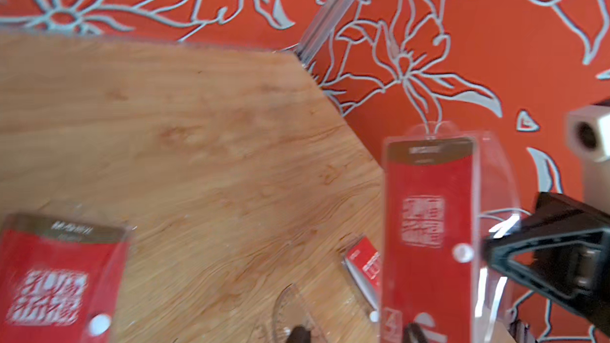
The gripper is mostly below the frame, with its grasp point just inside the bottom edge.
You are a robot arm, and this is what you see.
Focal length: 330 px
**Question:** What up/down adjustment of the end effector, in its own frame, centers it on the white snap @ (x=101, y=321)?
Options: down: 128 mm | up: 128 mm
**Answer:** down: 128 mm

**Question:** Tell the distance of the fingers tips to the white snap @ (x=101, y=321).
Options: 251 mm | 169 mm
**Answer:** 251 mm

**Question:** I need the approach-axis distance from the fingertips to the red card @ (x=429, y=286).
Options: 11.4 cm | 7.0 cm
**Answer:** 11.4 cm

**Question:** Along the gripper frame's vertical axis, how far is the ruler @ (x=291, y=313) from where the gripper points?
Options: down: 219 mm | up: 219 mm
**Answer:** down: 219 mm

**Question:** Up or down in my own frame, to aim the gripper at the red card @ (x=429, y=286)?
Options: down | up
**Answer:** down

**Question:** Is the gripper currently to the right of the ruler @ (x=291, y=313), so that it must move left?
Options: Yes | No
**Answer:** Yes

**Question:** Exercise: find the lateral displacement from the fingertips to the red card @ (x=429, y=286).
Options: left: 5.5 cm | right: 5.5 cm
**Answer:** right: 5.5 cm

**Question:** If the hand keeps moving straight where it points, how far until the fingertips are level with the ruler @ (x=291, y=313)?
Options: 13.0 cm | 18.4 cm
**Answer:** 18.4 cm

